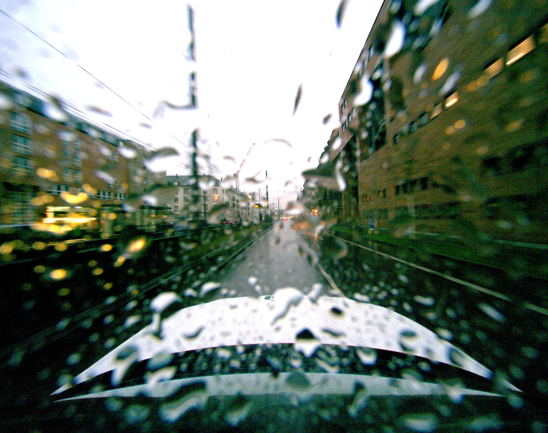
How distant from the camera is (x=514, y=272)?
5376 mm

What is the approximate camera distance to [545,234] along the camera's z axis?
7564 mm

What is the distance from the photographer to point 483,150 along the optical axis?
32.6 feet

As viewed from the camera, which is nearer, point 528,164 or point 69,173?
point 528,164

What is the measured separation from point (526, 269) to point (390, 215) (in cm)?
1460

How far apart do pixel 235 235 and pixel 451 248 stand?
32.2 ft

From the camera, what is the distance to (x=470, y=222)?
424 inches

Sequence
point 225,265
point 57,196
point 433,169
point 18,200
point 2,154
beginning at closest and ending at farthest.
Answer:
point 225,265
point 433,169
point 2,154
point 18,200
point 57,196

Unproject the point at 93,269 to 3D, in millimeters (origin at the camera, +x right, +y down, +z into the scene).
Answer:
(-2396, 692, 2841)

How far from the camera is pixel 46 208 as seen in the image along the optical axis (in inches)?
1222

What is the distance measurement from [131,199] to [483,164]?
182ft

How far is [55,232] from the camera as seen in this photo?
14077 millimetres

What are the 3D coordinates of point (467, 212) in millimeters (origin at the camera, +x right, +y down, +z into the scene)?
(10366, -217, 10931)

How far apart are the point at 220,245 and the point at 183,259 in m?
3.06

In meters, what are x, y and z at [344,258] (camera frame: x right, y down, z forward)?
(2.60, 1.53, 7.63)

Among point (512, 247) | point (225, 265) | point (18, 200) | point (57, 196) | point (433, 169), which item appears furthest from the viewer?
point (57, 196)

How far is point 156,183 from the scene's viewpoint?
55.5 meters

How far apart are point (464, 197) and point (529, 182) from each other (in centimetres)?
312

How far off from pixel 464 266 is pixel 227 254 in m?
7.92

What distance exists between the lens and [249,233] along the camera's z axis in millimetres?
16237

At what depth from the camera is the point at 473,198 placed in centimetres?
1056

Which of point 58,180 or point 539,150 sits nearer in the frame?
point 539,150

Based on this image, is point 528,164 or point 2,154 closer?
point 528,164
